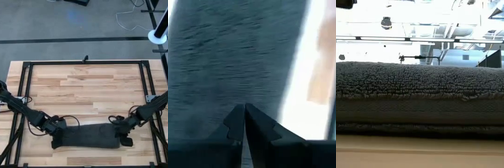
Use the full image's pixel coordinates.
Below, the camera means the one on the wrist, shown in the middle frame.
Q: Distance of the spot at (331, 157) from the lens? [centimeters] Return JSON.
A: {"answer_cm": 3.8}
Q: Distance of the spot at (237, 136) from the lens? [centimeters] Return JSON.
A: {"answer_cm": 6.0}
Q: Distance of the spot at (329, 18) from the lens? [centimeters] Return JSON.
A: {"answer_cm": 27.1}
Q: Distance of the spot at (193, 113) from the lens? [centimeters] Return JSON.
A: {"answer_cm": 18.9}
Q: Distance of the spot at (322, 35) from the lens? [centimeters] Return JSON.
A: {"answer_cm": 27.0}
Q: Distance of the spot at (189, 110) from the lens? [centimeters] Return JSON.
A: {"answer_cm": 18.7}
